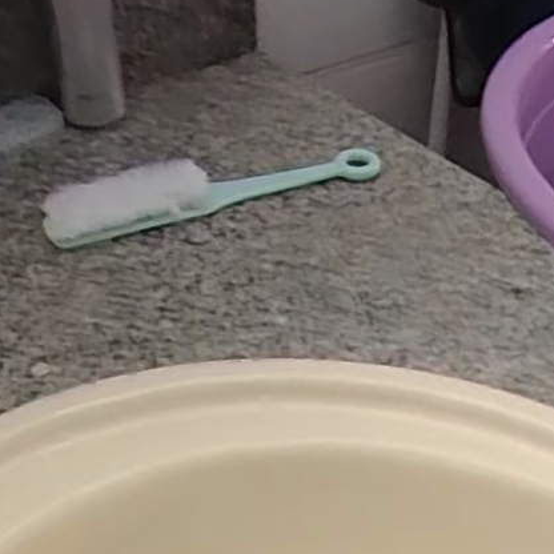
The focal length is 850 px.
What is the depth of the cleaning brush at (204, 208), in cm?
50.9
